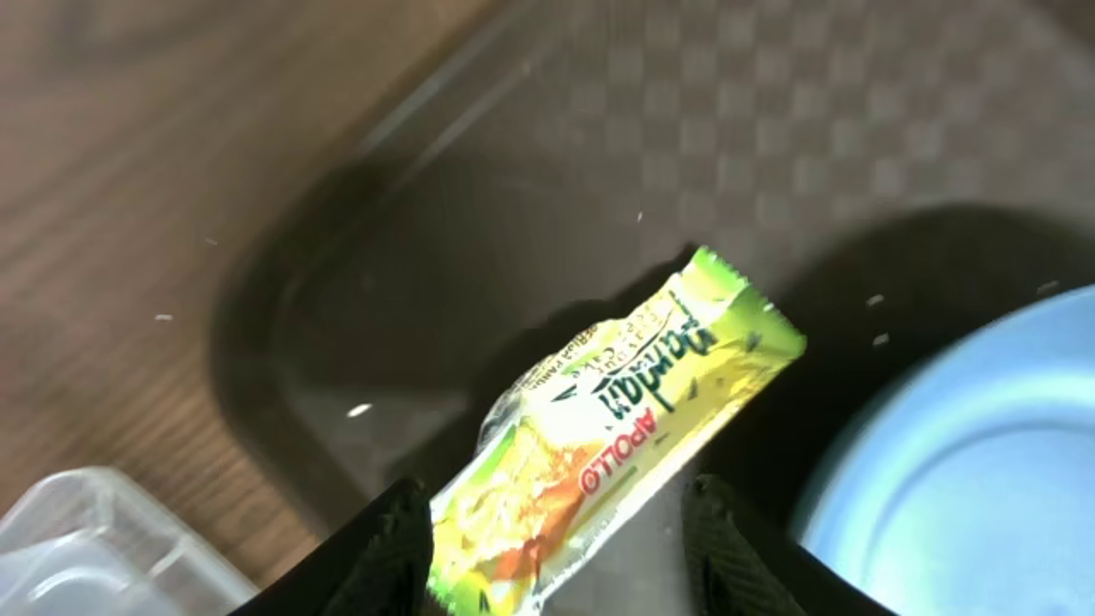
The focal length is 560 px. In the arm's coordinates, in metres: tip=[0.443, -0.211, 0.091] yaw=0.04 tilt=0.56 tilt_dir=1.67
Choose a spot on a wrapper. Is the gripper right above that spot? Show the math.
Wrapper: at (599, 425)
Spot straight below the gripper: (557, 445)
Offset right in the image ~ 0.013 m
Offset up in the image ~ 0.006 m
Image right, in the arm's axes = (cos(yaw), sin(yaw)) = (cos(0.04), sin(0.04)) = (0.999, 0.040)
Image up, in the arm's axes = (-sin(yaw), cos(yaw)) = (-0.040, 0.999)
Move = offset right * image right + offset up * image up = 0.013 * (0.999, 0.040) + 0.006 * (-0.040, 0.999) = (0.013, 0.007) m
Goal = tip + move = (0.443, -0.211) + (0.013, 0.007) = (0.456, -0.204) m
Length of the move = sqrt(0.013**2 + 0.007**2) = 0.015 m
Lined up (within 0.02 m)? 0.015 < 0.02, so yes
